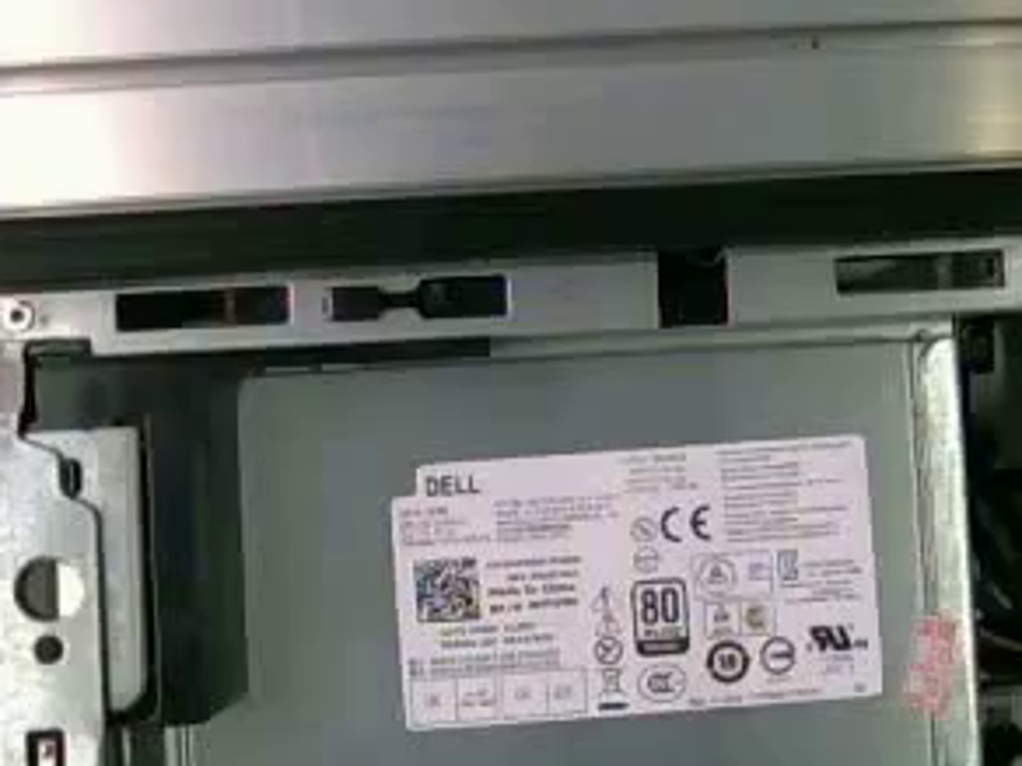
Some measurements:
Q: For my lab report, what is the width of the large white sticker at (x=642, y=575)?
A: It measures about 0.042 m.
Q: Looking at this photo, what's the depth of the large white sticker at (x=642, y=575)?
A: The camera is 0.222 m from the large white sticker at (x=642, y=575).
